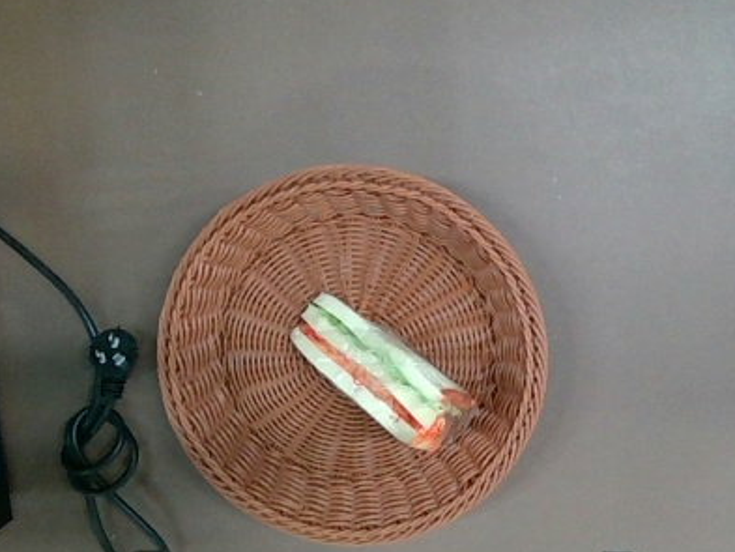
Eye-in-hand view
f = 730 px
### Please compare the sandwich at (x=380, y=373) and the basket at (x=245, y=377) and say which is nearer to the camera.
the sandwich

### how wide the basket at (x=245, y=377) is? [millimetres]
290 millimetres

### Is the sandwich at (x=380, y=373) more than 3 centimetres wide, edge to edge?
yes

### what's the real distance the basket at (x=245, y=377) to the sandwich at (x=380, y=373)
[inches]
5.6 inches

